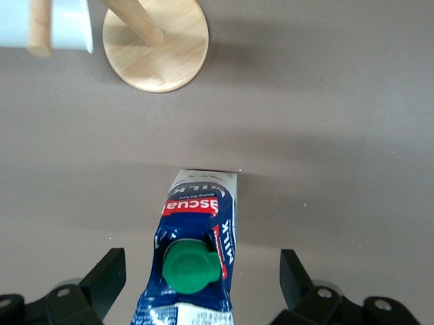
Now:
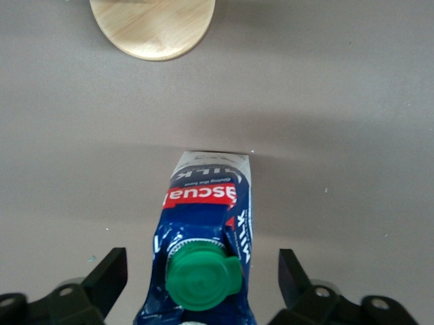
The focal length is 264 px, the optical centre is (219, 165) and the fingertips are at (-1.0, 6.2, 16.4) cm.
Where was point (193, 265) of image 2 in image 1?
[183, 258]
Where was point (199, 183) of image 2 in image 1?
[190, 196]
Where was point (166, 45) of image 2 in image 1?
[166, 80]
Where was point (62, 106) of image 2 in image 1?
[75, 130]
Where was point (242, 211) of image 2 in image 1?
[226, 220]
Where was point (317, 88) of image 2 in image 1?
[295, 116]
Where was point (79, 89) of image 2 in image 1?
[90, 115]
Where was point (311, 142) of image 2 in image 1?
[292, 162]
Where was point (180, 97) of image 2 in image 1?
[177, 123]
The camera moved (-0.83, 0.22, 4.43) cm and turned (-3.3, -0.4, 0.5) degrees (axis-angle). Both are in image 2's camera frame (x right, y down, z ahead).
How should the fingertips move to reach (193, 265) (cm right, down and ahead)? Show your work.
Same point in image 1: (183, 258)
Lens distortion: small
Without the rotation = (183, 258) rotated by (3.3, 0.4, -0.5) degrees = (186, 241)
Shift in y = 241 − 265 = -24 px
Pixels from centre = 241 − 165 = 76 px
Depth = (focal length × move down − pixels from centre × move ahead) ÷ shift = (264 × 0.22 − 76 × 4.43) ÷ (-24) = (58.08 − 336.68) ÷ (-24) = -278.6 ÷ (-24) = 11.6 cm
Right of the camera = (x − centre x) × depth ÷ focal length = (193 − 219) × 11.6 ÷ 264 = -1.1 cm
Down from the camera = (y − centre y) × depth ÷ focal length = (265 − 165) × 11.6 ÷ 264 = 4.4 cm
From the fingertips = (right, down, depth) − fingertips = (-1.1, 4.4, 11.6) − (-1.0, 6.2, 16.4) = (-0.1, -1.8, -4.8) cm
Would closing now pinch that exact spot? no
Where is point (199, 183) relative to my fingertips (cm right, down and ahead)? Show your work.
Same point in image 1: (190, 196)
Lens distortion: small
Without the rotation = (190, 196) rotated by (3.3, 0.4, -0.5) degrees = (192, 181)
Shift in x = 192 − 199 = -7 px, too small to triangulate
Estimated depth ≈ 16.2 cm
Right of the camera = (x − centre x) × depth ÷ focal length = (199 − 219) × 16.2 ÷ 264 = -1.2 cm
Down from the camera = (y − centre y) × depth ÷ focal length = (183 − 165) × 16.2 ÷ 264 = 1.1 cm
From the fingertips = (right, down, depth) − fingertips = (-1.2, 1.1, 16.2) − (-1.0, 6.2, 16.4) = (-0.2, -5.1, -0.2) cm
Would closing now pinch that exact spot? no
